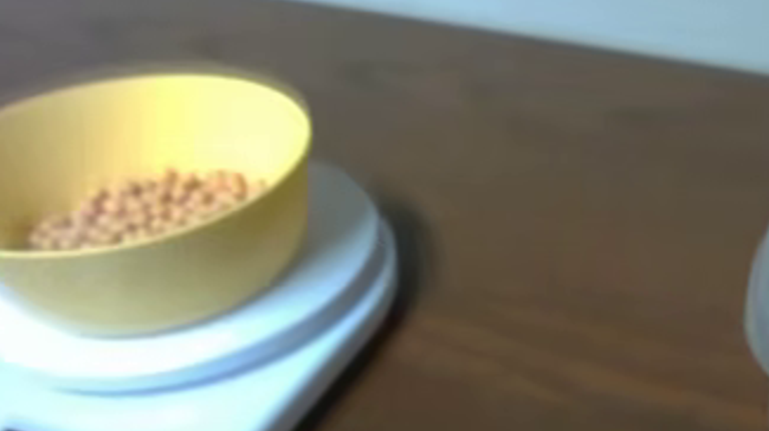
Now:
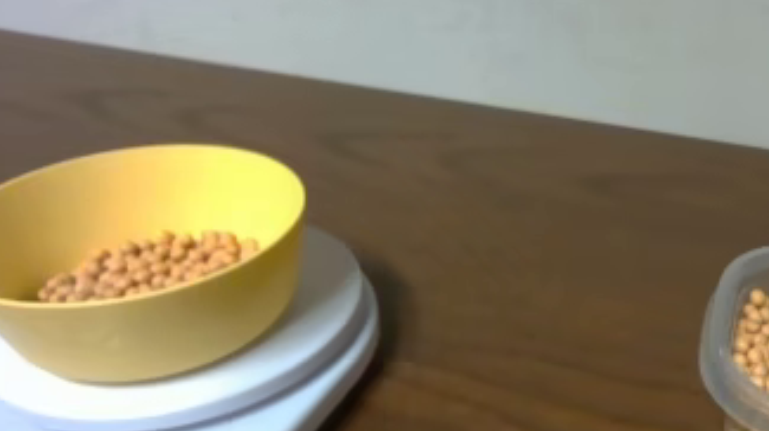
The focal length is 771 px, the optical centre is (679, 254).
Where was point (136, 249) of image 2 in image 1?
[136, 190]
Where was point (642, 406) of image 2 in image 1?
[679, 363]
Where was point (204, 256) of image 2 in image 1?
[207, 198]
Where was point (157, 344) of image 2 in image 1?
[150, 296]
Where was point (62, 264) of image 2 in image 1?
[56, 205]
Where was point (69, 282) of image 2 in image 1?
[64, 226]
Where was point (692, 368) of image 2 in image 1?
[737, 329]
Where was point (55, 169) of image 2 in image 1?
[44, 100]
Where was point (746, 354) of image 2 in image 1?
out of view
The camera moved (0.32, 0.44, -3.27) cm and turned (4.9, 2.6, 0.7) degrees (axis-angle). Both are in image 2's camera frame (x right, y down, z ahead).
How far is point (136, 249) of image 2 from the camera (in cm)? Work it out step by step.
In image 1: (136, 190)
Lens distortion: small
With the camera's turn undone = (136, 190) rotated by (-4.9, -2.6, -0.7) degrees = (83, 262)
Shift in x = 83 - 136 = -53 px
Pixels from centre = 83 - 679 = -596 px
Depth = (focal length · move right - pixels from centre · move ahead) / shift = (771 · 0.32 - (-596) · (-3.27)) / (-53) = (246.72 - 1948.92) / (-53) = -1702.2 / (-53) = 32.1 cm
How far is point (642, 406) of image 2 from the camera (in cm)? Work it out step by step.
In image 1: (679, 363)
Lens distortion: small
With the camera's turn undone = (679, 363) rotated by (-4.9, -2.6, -0.7) degrees = (645, 432)
Shift in y = 432 - 406 = 26 px
Pixels from centre = 432 - 254 = 178 px
Depth = (focal length · move down - pixels from centre · move ahead) / shift = (771 · 0.44 - 178 · (-3.27)) / 26 = (339.24 - (-582.06)) / 26 = 921.3 / 26 = 35.4 cm
